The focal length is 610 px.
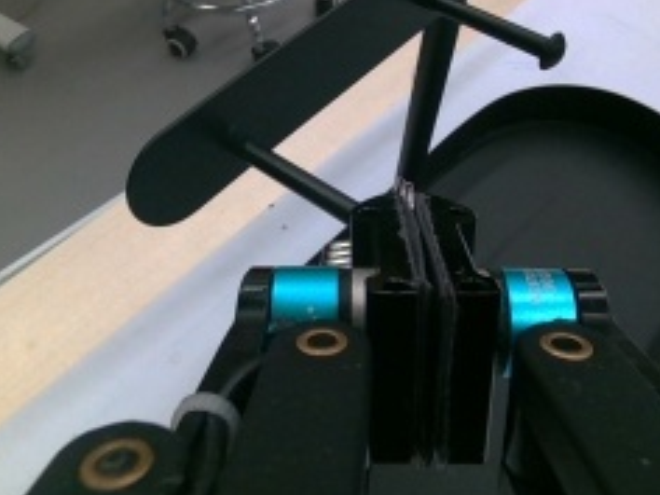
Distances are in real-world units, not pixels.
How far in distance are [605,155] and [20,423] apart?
33.5cm

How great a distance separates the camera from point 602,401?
0.202ft

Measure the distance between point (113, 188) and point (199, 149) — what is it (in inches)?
45.82

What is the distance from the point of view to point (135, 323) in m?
0.31

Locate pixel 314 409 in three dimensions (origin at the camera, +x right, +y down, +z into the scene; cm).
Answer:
(-0.1, 1.6, 6.2)

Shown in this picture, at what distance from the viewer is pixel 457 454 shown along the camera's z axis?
0.282ft

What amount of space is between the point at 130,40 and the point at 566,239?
1.35 m

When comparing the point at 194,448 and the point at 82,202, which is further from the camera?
the point at 82,202

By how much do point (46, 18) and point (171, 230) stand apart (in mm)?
1393

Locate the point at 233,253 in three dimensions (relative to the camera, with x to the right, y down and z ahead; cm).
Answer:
(-5.1, 0.3, 32.6)

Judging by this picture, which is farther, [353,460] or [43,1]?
[43,1]

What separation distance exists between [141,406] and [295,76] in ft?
0.66

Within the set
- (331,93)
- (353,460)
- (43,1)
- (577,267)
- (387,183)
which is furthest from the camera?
(43,1)

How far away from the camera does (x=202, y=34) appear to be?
56.47 inches

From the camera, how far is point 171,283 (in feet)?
1.04

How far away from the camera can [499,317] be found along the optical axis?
0.08m

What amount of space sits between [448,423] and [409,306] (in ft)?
0.06

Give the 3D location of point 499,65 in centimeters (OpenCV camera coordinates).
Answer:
(11.5, -12.4, 40.3)

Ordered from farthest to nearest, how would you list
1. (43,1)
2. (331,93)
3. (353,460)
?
(43,1)
(331,93)
(353,460)

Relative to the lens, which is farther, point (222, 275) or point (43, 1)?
point (43, 1)

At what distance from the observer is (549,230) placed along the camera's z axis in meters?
0.33

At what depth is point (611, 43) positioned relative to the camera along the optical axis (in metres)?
0.41

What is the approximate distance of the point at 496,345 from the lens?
0.08 meters
